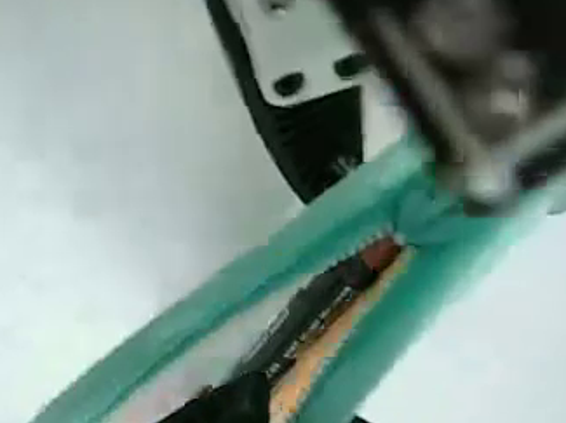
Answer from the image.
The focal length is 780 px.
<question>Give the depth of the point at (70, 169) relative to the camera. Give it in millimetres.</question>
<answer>Roughly 281 mm.</answer>
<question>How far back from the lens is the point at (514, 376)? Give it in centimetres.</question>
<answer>Roughly 44.4 cm.</answer>
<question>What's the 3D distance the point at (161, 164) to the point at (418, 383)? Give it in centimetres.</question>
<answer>Roughly 19.3 cm.</answer>
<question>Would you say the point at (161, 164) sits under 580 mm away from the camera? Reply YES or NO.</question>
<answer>YES.</answer>
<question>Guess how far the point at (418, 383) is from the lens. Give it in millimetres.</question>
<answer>Roughly 406 mm.</answer>
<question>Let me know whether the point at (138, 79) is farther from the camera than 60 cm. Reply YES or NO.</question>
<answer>NO.</answer>
